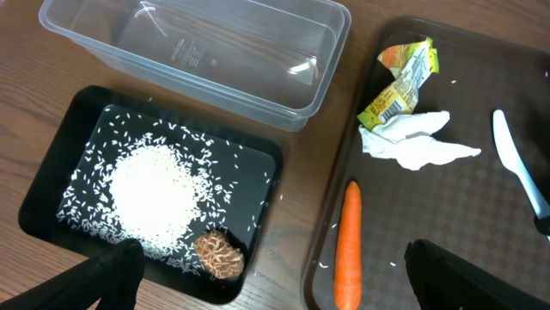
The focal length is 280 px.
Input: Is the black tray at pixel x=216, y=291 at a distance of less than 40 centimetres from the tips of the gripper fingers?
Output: Yes
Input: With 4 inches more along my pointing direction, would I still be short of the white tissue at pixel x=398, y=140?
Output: Yes
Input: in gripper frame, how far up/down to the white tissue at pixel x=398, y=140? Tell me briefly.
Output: Move 2.2 inches down.
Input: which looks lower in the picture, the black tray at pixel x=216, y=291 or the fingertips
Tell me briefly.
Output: In the picture, the black tray at pixel x=216, y=291 appears lower than the fingertips.
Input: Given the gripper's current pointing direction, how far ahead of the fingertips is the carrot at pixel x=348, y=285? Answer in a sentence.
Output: In the gripper's forward direction, the gap from the tips to the carrot at pixel x=348, y=285 measures 5.4 inches.
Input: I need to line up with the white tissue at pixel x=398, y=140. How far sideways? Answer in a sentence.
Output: The lateral offset of the white tissue at pixel x=398, y=140 from the gripper fingertips is 5.6 inches to the right.
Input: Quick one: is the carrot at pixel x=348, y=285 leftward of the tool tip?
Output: No
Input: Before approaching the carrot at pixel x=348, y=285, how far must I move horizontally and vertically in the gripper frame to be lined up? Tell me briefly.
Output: Go 3.0 inches to the right and 7.3 inches down.
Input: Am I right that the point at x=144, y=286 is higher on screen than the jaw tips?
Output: No.
